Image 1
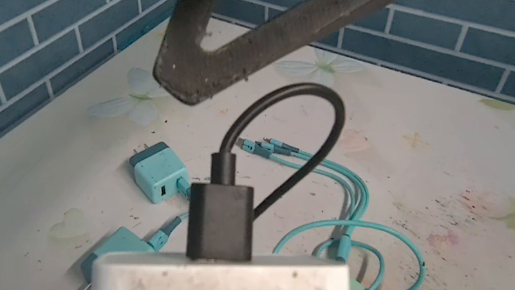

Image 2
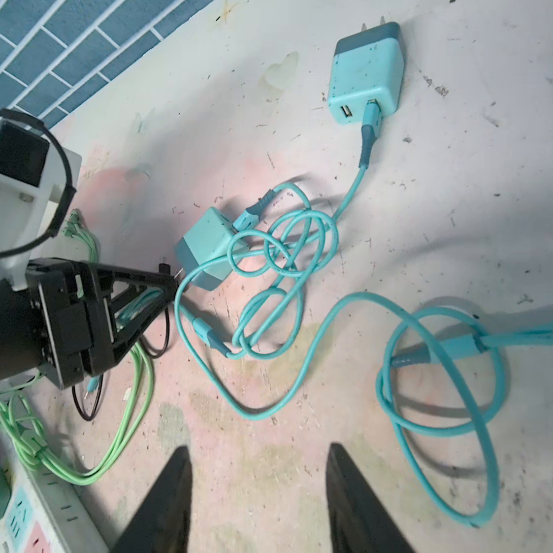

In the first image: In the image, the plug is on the left.
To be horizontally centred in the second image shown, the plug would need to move left.
